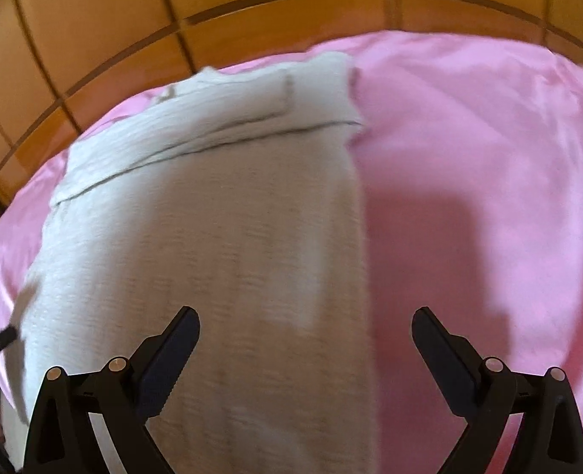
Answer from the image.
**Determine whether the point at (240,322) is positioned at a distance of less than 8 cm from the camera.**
No

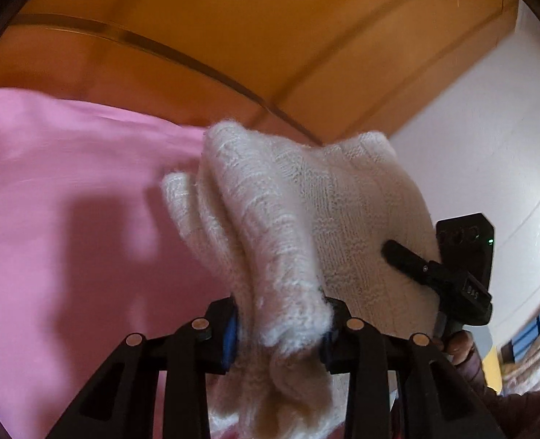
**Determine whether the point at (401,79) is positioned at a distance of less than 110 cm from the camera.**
Yes

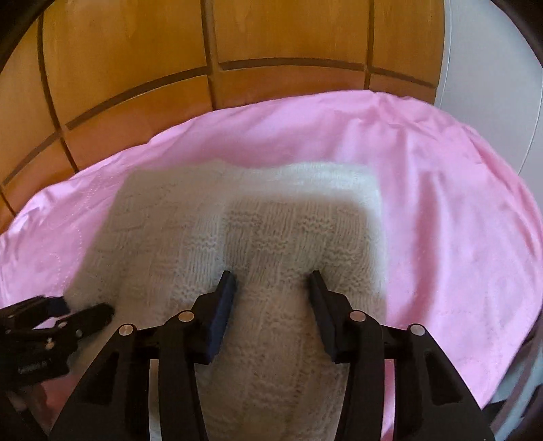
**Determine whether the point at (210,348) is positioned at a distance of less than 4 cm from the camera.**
No

